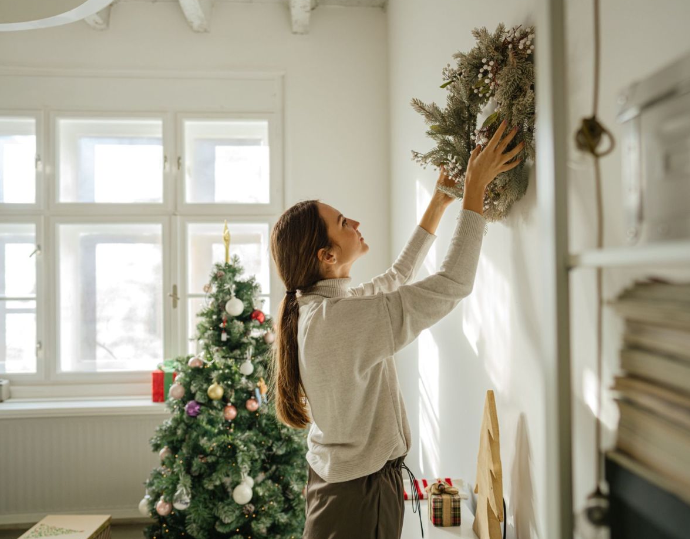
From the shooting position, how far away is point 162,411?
276cm

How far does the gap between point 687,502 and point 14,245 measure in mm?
3464

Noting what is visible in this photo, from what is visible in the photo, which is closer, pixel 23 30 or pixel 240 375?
pixel 240 375

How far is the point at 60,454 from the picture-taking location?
9.04 ft

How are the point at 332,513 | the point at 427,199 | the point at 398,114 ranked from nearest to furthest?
the point at 332,513 → the point at 427,199 → the point at 398,114

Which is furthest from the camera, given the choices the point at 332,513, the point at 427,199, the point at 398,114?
the point at 398,114

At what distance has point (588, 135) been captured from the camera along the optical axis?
0.49m

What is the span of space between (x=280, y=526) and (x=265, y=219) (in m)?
1.68

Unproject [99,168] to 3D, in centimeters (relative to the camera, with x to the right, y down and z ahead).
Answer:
(-152, -62, 302)

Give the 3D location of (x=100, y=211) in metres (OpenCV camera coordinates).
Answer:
(-1.47, -0.35, 2.94)

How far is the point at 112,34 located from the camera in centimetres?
288

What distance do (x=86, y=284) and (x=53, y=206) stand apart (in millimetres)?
499

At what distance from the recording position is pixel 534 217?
107 centimetres

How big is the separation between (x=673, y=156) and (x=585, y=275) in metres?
0.15

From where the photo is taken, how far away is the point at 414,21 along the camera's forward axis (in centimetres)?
218

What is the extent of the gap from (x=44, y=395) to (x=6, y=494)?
21.7 inches

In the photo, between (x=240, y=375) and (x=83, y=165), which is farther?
(x=83, y=165)

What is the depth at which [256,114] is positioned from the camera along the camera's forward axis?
2.98 m

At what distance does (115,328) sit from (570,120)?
3021 mm

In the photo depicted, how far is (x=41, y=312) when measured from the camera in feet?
9.52

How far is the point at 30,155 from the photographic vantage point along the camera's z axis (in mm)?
2977

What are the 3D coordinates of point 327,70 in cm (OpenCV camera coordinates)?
(-11, -120, 296)
